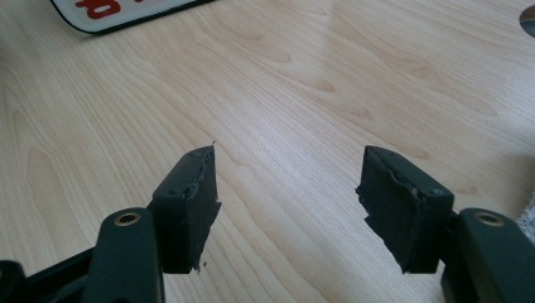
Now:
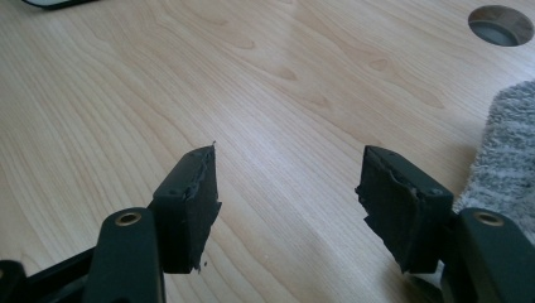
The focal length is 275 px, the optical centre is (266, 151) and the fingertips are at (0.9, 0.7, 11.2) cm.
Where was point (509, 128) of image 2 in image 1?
out of view
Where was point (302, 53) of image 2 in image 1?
[339, 64]
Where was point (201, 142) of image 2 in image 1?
[240, 155]
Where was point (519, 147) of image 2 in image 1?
out of view
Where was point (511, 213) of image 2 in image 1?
out of view
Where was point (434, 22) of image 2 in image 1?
[480, 24]
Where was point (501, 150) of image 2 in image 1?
out of view
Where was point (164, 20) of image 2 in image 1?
[201, 38]
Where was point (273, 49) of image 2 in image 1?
[309, 62]
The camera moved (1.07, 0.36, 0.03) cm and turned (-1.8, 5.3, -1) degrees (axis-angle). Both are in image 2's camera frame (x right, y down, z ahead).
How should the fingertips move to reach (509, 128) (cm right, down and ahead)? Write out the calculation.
Same point in image 1: out of view, so can't triangulate
Estimated depth ~ 14.6 cm
Right of the camera = (x - centre x) * depth / focal length = (509 - 266) * 14.6 / 275 = 12.9 cm
Down from the camera = (y - centre y) * depth / focal length = (128 - 151) * 14.6 / 275 = -1.2 cm
Offset = (right, down, depth) - fingertips = (12.9, -1.2, 14.6) - (0.9, 0.7, 11.2) = (12.0, -1.9, 3.4) cm
Would closing now pinch that exact spot? no
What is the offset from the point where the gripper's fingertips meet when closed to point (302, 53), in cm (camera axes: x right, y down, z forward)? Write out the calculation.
Same point in image 1: (339, 64)
Lens distortion: small
With the camera's turn undone = (339, 64) rotated by (1.8, -5.3, 1) degrees = (315, 57)
Shift in x = 315 - 302 = 13 px
Pixels from centre = 315 - 266 = 49 px
Depth = (focal length * move right - pixels from centre * move ahead) / shift = (275 * 1.07 - 49 * 0.03) / 13 = (294.25 - 1.47) / 13 = 292.78 / 13 = 22.5 cm
Right of the camera = (x - centre x) * depth / focal length = (302 - 266) * 22.5 / 275 = 2.9 cm
Down from the camera = (y - centre y) * depth / focal length = (53 - 151) * 22.5 / 275 = -8.0 cm
Offset = (right, down, depth) - fingertips = (2.9, -8.0, 22.5) - (0.9, 0.7, 11.2) = (2.0, -8.7, 11.3) cm
Would closing now pinch that exact spot? no
